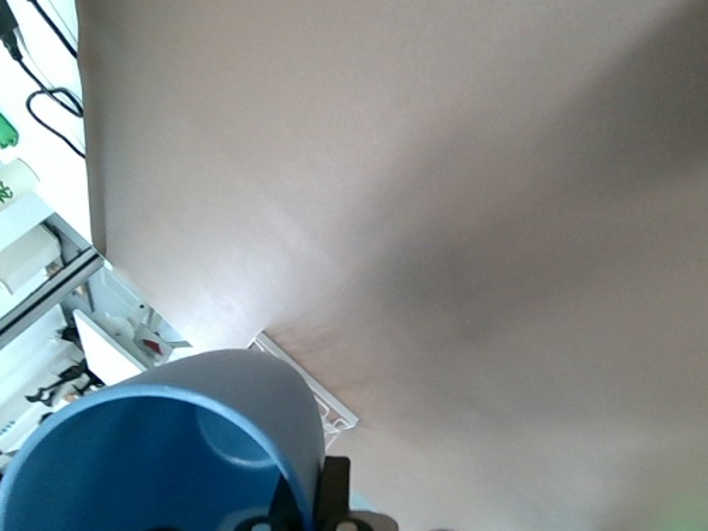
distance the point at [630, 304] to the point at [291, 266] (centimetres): 40.2
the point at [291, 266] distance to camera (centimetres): 68.1
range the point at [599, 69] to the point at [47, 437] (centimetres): 30.3
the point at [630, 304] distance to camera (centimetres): 39.1
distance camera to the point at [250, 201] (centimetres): 63.1
